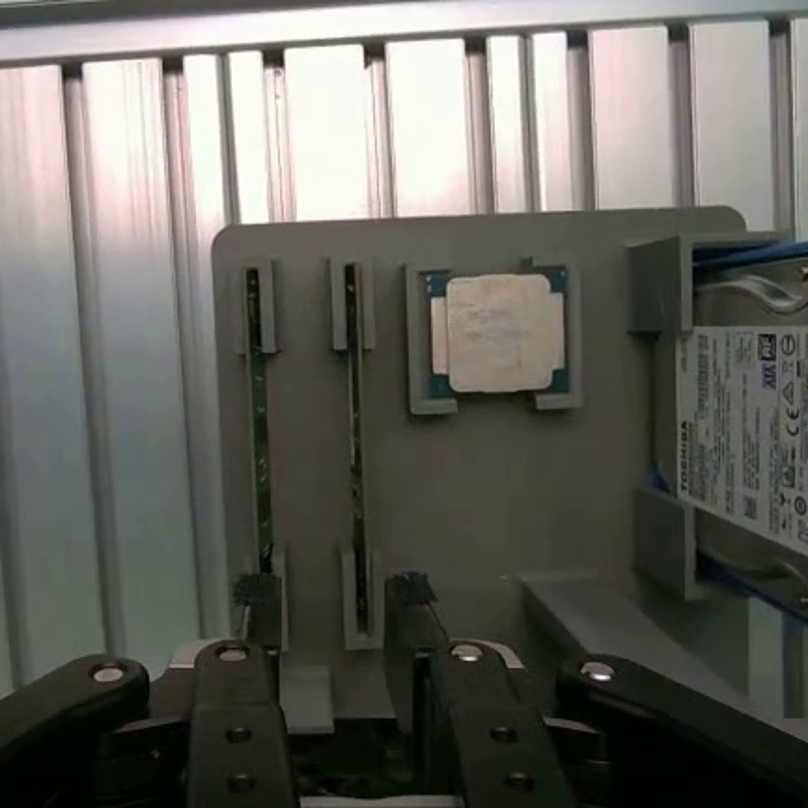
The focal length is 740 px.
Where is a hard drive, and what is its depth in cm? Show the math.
Location: (775, 396)
Edges: (774, 249), (774, 603)
Apparent span = 603 − 249 = 354 px
Physical span ≈ 10.5 cm
Distance = focal length × physical span / apparent span = 740 × 10.5 / 354 = 21.9 cm
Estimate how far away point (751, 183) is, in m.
0.288
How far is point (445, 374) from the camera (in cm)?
27.4
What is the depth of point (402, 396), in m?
0.284
